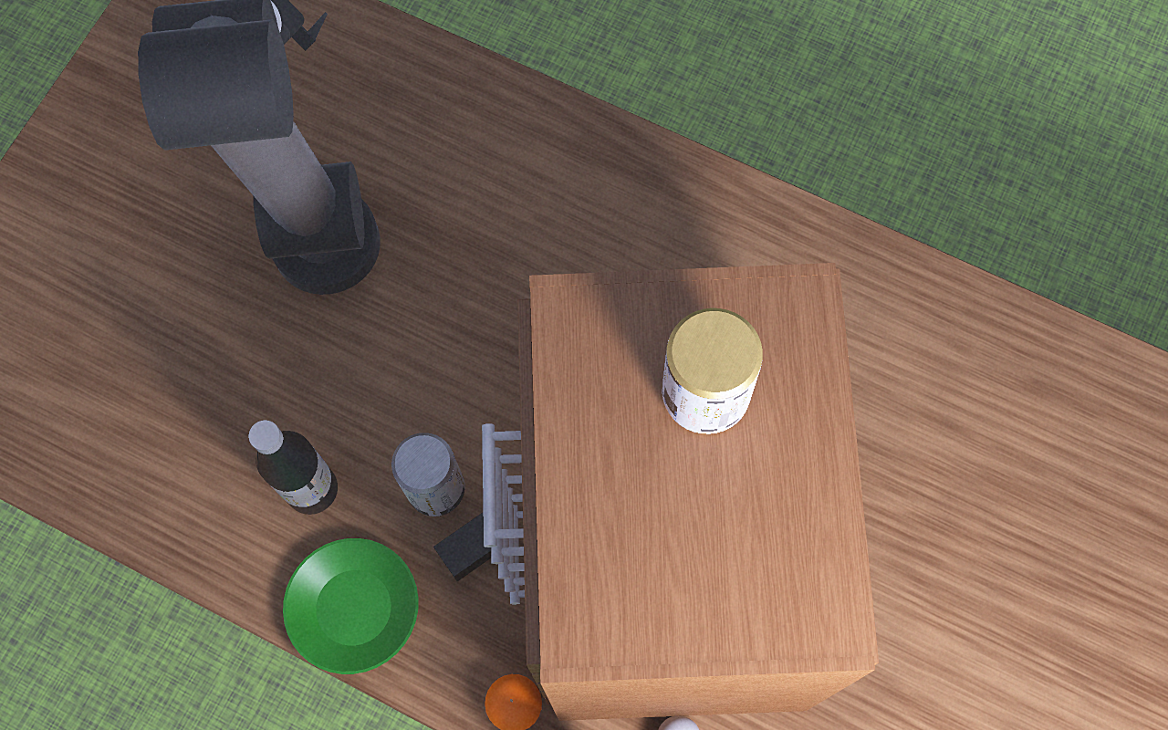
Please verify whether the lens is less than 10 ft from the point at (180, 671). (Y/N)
Y.
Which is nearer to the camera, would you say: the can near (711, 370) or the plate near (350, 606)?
The can.
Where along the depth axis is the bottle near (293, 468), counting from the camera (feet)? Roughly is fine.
5 ft.
